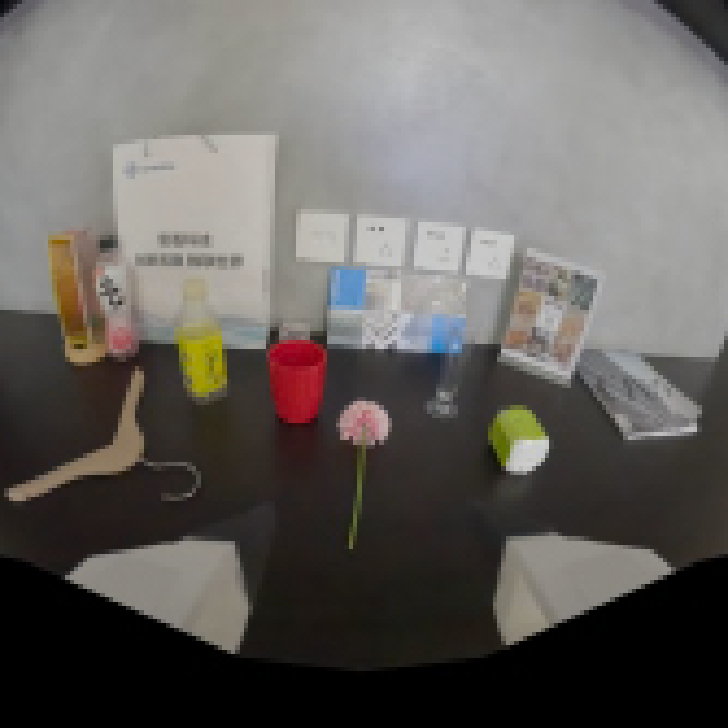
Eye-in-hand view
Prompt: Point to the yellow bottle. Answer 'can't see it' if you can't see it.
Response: (202, 355)

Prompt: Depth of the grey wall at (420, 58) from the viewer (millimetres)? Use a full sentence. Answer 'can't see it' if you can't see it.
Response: The distance from the camera to the grey wall at (420, 58) comes out to 469 millimeters.

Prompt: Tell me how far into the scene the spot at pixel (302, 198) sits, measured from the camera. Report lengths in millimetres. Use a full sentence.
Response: In camera coordinates, the spot at pixel (302, 198) has a depth of 589 millimeters.

